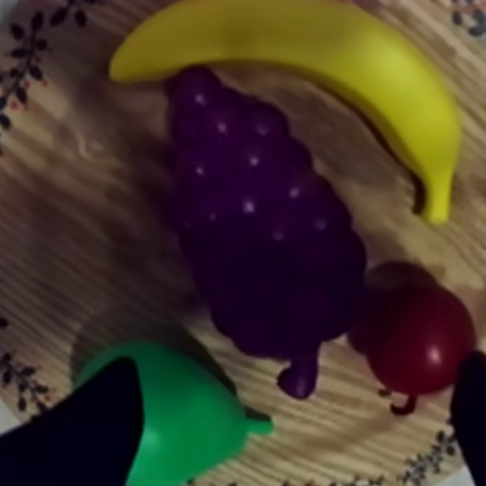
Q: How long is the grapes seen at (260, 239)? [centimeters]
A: 11.7 centimeters
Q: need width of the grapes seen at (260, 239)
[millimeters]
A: 61 millimeters
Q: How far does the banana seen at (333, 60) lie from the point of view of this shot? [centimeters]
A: 17.9 centimeters
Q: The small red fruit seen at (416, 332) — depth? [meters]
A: 0.205 meters
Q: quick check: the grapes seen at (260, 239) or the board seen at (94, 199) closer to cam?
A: The grapes
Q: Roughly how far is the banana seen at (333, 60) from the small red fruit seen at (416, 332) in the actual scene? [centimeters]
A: 11.3 centimeters
